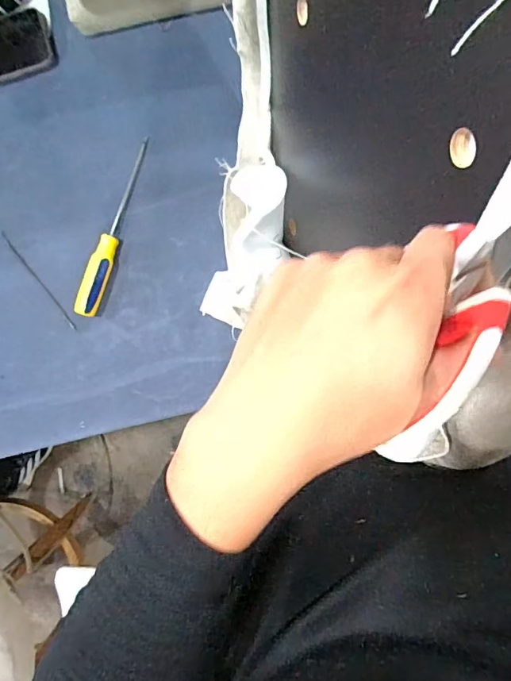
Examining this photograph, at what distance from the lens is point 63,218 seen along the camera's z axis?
653 mm

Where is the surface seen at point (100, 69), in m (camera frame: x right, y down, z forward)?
(-0.213, -0.371, 0.640)

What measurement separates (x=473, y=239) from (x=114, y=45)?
623mm

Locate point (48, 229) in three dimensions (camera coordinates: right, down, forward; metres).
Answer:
(-0.290, -0.155, 0.652)

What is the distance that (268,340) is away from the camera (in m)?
0.21

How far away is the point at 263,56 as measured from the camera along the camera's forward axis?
1.535 feet

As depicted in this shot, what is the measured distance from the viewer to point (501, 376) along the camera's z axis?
26.7 centimetres

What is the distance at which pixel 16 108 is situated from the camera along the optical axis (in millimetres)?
646

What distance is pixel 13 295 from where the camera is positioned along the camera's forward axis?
65.5 centimetres

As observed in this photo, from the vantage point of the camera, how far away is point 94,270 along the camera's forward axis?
2.050ft

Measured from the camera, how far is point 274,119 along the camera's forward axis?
512 mm

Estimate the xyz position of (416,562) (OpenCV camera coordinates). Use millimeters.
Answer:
(99, 135, 285)

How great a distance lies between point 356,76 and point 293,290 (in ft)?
0.96

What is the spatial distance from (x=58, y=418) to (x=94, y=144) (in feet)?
1.29

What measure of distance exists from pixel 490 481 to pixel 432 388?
180 millimetres

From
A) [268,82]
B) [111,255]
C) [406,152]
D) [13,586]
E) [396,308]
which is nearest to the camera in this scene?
[396,308]

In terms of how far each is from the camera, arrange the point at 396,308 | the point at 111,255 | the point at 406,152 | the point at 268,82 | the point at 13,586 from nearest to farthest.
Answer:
1. the point at 396,308
2. the point at 406,152
3. the point at 268,82
4. the point at 111,255
5. the point at 13,586

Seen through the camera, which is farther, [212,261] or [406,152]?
[212,261]

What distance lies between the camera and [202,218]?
0.64 meters

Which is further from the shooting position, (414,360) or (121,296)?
(121,296)

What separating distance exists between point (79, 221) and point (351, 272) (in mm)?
555

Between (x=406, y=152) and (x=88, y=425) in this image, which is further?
(x=88, y=425)

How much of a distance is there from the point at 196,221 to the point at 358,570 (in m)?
0.49
